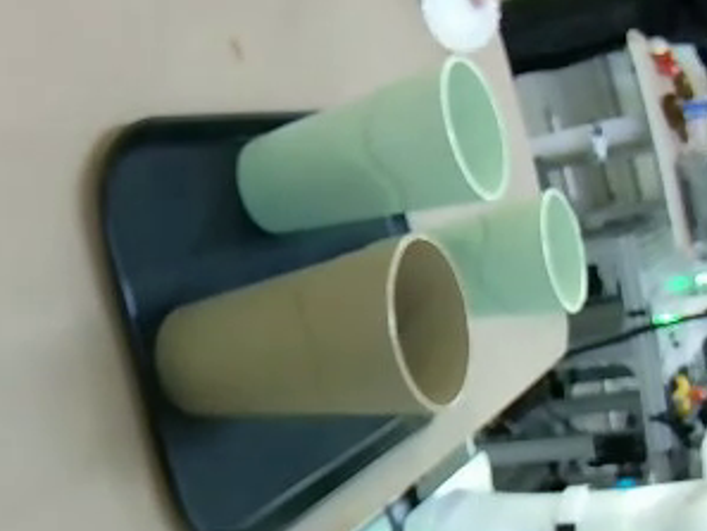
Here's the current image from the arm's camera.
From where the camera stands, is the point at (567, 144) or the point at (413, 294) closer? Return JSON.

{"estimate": "point at (413, 294)"}

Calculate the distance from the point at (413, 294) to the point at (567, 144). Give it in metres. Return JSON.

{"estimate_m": 1.940}

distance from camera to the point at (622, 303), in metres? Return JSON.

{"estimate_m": 2.389}

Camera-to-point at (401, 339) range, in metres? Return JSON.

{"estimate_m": 0.464}

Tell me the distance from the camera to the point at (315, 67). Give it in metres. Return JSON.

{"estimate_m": 0.683}

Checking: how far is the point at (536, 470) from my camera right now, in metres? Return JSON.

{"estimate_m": 2.560}

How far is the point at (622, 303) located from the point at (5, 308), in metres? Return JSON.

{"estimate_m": 2.203}

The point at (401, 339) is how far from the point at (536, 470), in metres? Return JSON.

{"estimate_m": 2.239}

